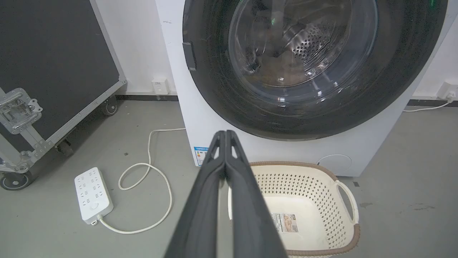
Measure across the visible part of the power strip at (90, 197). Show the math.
Real size ≈ 10.5 cm
Edges: (78, 202), (107, 191)
Size in pixels = √((107 − 78)² + (202 − 191)²) = 31 px
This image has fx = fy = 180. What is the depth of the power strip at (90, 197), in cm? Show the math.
Distance from the camera = focal length × real size / size in pixels = 180 × 10.5 / 31 = 61.0 cm
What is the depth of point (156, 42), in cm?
97.5
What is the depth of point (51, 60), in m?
0.68
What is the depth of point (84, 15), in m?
0.81
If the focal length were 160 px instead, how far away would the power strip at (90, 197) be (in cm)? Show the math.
Distance from the camera = focal length × real size / size in pixels = 160 × 10.5 / 31 = 54.2 cm
